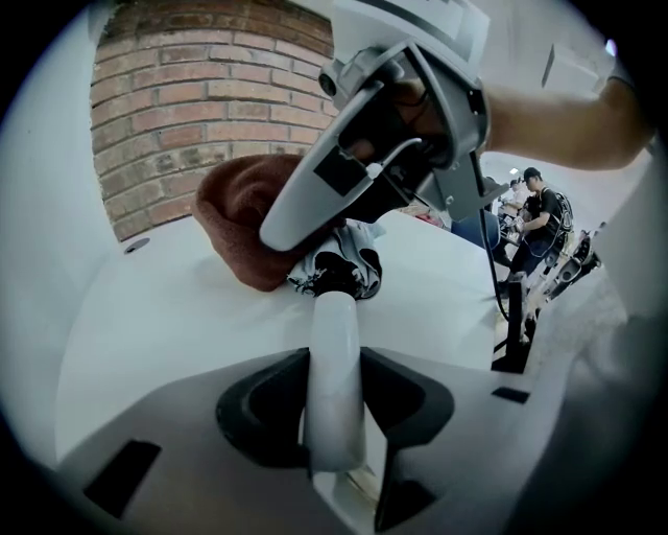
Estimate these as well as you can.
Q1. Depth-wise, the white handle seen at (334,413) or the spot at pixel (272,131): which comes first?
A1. the white handle seen at (334,413)

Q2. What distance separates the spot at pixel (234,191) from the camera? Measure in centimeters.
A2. The spot at pixel (234,191) sits about 11.1 cm away.

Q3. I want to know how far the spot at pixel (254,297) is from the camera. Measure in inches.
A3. It's about 6.2 in away.

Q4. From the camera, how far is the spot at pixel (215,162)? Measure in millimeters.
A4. Maybe 315 mm.

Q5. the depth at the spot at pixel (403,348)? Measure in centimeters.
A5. It's 12.9 cm away.

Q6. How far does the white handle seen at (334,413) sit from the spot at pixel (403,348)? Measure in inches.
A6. Close to 3.9 in.

